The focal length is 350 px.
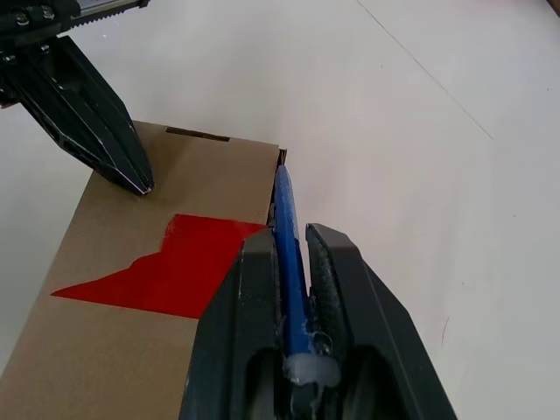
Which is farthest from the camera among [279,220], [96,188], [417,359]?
[96,188]

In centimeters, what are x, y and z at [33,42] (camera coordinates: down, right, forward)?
(-6.2, -8.9, 12.6)

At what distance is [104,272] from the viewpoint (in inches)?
4.94

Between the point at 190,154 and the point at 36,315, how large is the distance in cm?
8.3

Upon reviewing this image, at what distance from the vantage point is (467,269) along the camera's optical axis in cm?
22.3

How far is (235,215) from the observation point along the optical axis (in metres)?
0.14

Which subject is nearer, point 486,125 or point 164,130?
point 164,130

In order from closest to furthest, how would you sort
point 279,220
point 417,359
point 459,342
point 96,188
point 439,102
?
point 417,359
point 279,220
point 96,188
point 459,342
point 439,102

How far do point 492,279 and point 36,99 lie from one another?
263mm

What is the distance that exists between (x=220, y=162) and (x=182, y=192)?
21mm

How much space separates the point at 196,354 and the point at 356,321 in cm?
2.9

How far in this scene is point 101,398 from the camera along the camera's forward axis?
0.10 meters

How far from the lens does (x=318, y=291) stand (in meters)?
0.07

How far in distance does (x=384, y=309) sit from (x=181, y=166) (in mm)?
111

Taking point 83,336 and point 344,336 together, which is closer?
point 344,336

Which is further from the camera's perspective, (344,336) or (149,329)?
(149,329)

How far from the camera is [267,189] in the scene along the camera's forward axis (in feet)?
0.47

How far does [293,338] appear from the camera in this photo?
64 mm

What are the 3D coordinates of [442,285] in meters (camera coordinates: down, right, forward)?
(0.048, 0.106, 0.217)

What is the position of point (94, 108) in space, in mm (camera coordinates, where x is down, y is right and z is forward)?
(-40, -72, 136)

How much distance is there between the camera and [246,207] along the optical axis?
0.461 ft

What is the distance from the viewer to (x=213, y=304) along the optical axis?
67 mm

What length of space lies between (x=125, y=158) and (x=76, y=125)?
21 mm
